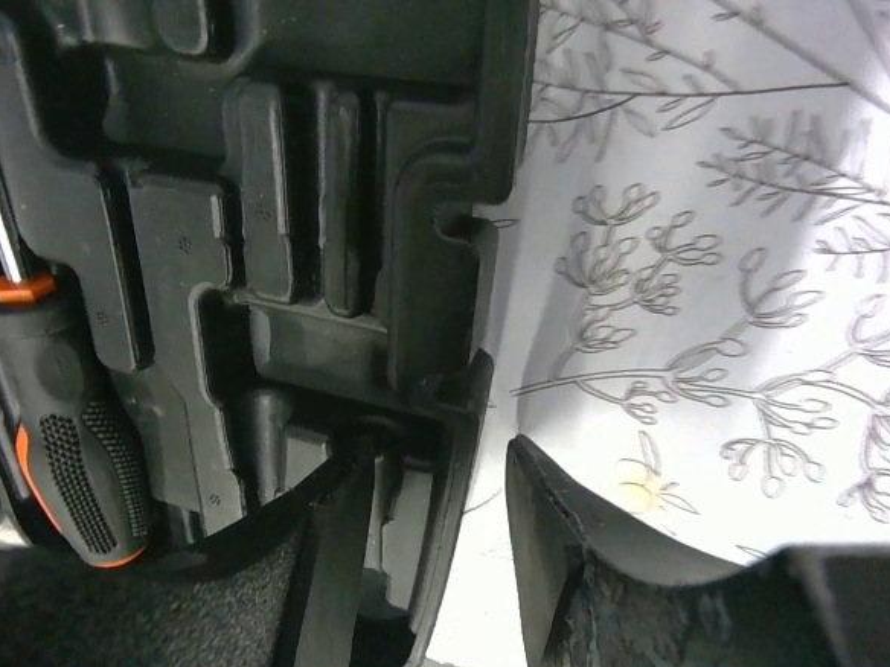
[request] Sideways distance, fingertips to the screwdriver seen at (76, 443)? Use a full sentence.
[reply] To line the gripper up with the screwdriver seen at (76, 443), it needs to move 9.1 centimeters to the left.
